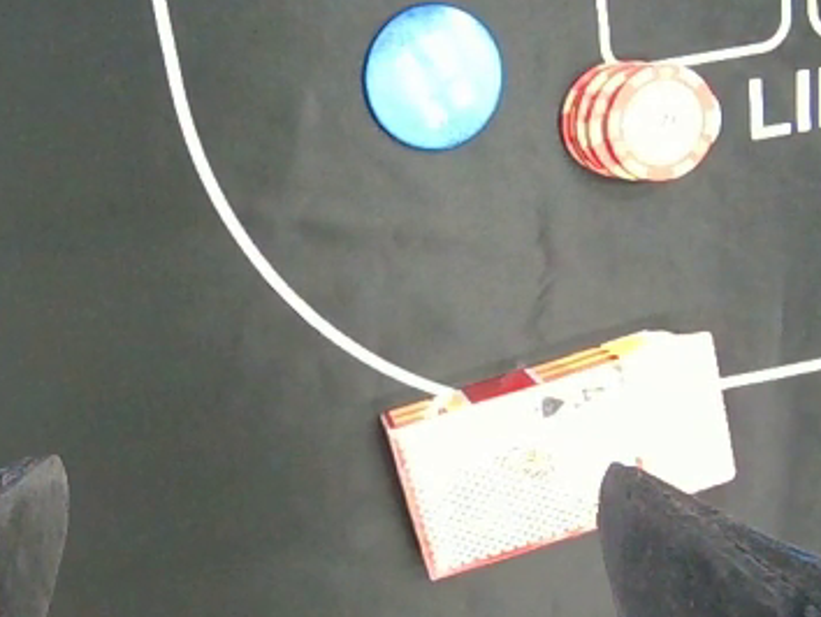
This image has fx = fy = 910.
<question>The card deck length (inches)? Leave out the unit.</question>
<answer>5.0</answer>
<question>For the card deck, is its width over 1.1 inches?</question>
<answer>Yes</answer>
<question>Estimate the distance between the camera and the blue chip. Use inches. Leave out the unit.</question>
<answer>12.5</answer>
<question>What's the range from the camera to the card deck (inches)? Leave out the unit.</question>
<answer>13.6</answer>
